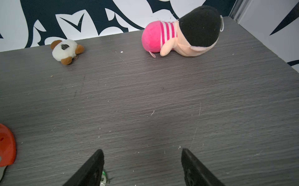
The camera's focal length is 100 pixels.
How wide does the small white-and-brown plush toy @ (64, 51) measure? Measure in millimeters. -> 94 mm
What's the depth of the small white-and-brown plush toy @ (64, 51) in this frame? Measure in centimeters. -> 30.2 cm
